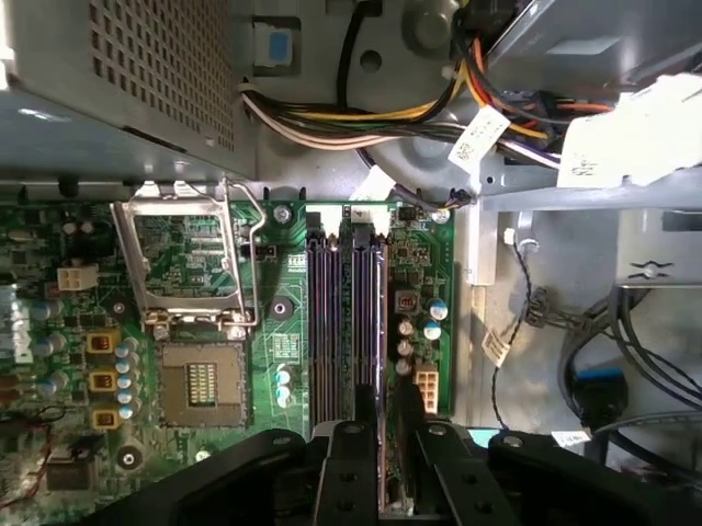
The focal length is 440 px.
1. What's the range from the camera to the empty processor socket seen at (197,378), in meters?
0.205
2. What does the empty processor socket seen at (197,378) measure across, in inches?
1.6
